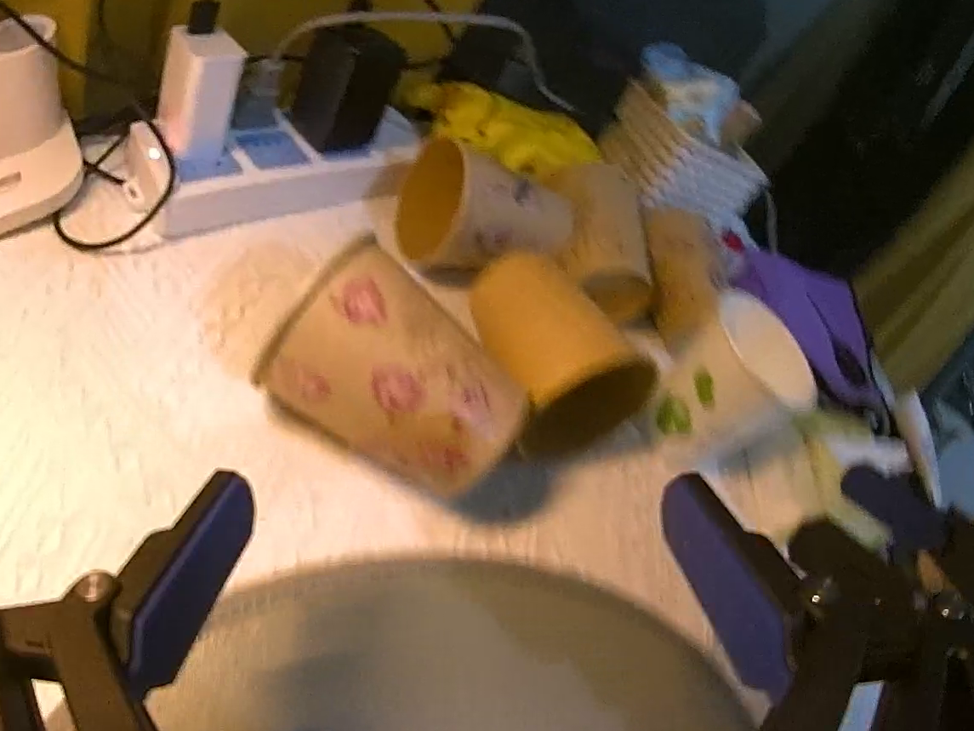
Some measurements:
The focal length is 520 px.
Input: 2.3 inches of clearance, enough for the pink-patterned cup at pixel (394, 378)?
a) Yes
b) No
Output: b
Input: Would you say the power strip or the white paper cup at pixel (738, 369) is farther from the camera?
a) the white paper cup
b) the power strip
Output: b
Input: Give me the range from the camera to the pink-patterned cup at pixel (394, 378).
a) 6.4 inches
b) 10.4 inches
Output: a
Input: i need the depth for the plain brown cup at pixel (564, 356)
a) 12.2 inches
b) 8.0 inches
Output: b
